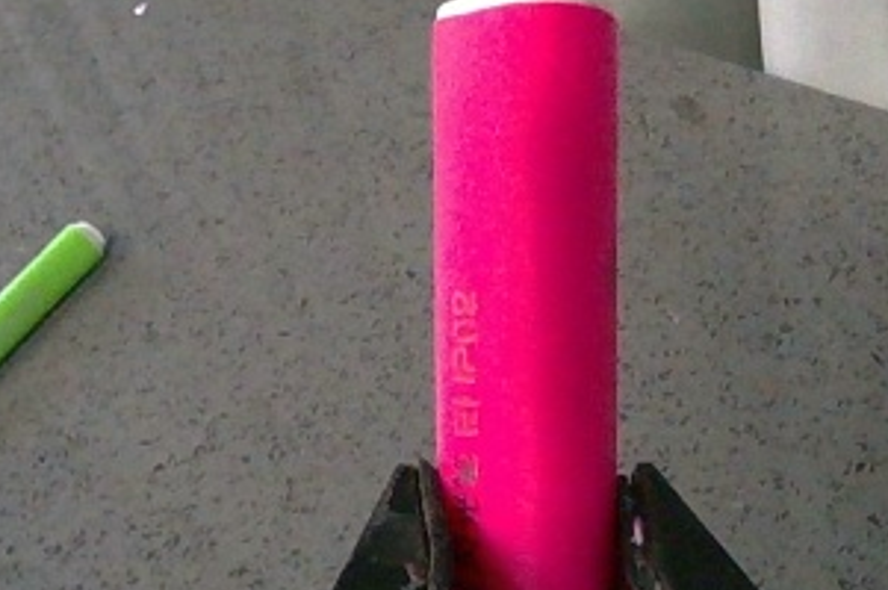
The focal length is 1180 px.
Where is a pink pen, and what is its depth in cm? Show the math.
Position in the image: (523, 33)
Endpoints: (438, 440), (615, 441)
Span in pixels = √((615 - 438)² + (441 - 440)²) = 177 px
Real span ≈ 1.4 cm
Distance from the camera = focal length × real span / span in pixels = 1180 × 1.4 / 177 = 9.3 cm
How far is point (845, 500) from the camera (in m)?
0.272
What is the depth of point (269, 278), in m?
0.372
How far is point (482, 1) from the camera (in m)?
0.093
